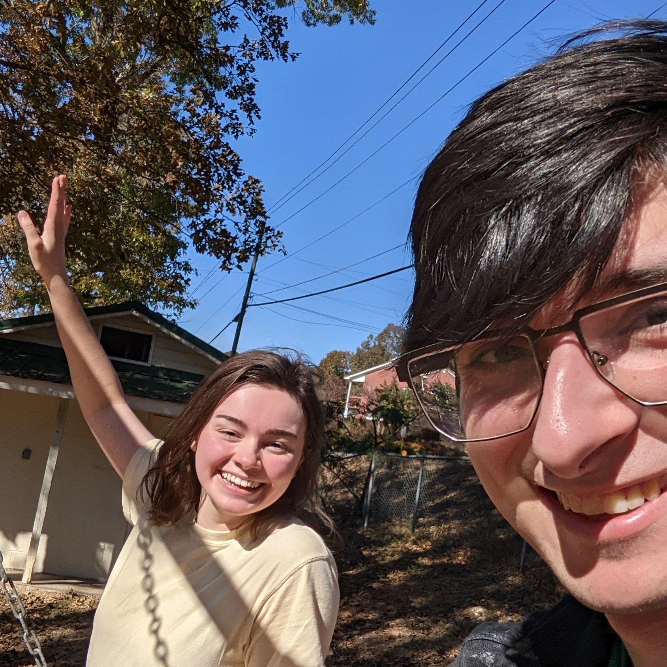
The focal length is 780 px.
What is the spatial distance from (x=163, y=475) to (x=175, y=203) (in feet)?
21.3

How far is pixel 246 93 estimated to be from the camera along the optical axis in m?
8.57

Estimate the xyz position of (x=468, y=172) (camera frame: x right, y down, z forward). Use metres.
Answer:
(0.15, -0.18, 0.86)

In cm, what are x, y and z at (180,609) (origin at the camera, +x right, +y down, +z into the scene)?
(-32, 57, 161)

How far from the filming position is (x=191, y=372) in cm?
1213

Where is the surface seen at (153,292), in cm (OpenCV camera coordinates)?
(-335, -76, 1440)

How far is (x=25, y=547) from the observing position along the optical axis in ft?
35.1

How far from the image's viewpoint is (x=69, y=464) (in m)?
11.0

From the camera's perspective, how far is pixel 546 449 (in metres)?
0.76

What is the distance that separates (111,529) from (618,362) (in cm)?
1114

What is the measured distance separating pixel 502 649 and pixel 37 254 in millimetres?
1521

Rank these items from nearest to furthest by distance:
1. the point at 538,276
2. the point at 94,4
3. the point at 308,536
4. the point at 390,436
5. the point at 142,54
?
the point at 538,276
the point at 308,536
the point at 94,4
the point at 142,54
the point at 390,436

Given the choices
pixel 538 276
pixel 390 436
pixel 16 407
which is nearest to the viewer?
pixel 538 276

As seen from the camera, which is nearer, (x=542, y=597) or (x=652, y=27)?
(x=652, y=27)

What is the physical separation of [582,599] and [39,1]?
7724 mm

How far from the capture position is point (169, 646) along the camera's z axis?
5.18 feet

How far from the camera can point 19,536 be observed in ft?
35.1

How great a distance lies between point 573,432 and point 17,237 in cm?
1287

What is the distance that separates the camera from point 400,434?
50.8ft

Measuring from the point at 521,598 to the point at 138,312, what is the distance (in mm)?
6706

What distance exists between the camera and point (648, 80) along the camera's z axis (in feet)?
2.69

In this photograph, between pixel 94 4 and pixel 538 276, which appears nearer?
pixel 538 276

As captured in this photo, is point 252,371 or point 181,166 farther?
point 181,166
